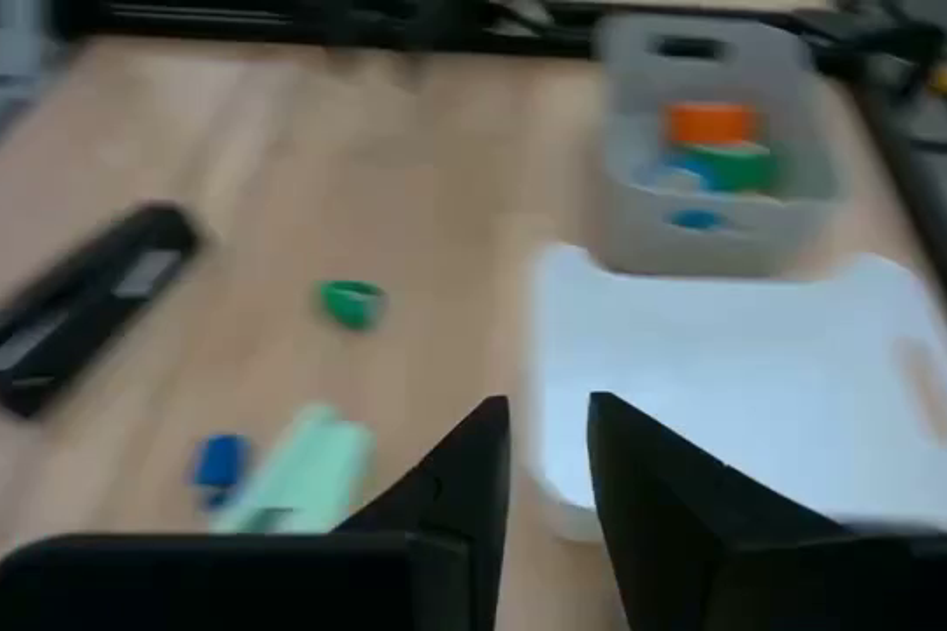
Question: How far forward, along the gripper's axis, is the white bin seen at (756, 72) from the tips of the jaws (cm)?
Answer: 38.1 cm.

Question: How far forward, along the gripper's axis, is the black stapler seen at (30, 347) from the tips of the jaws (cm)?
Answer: 19.2 cm.

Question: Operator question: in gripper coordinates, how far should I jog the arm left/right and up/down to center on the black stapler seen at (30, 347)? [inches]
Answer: 10.6 in left, 2.8 in down.

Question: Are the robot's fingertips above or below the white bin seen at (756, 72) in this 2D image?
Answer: Below.

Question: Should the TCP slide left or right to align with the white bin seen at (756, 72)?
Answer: Right.

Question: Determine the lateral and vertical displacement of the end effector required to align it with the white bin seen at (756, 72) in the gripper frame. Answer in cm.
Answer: 19.4 cm right, 8.1 cm up.

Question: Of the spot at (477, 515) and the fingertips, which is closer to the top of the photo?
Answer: The fingertips.

